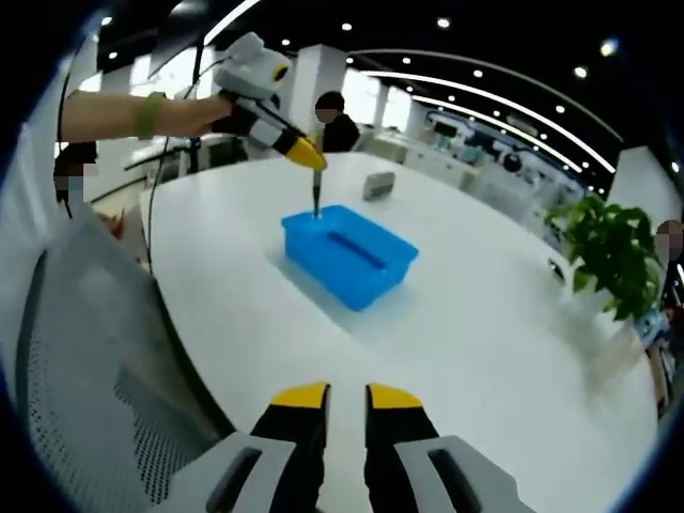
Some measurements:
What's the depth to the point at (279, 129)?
20.1 centimeters
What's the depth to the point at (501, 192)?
120.8 centimeters
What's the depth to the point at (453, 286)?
34.8 centimeters
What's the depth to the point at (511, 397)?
19.4 centimeters
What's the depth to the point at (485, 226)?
63.9 centimeters
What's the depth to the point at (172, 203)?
42.5 centimeters
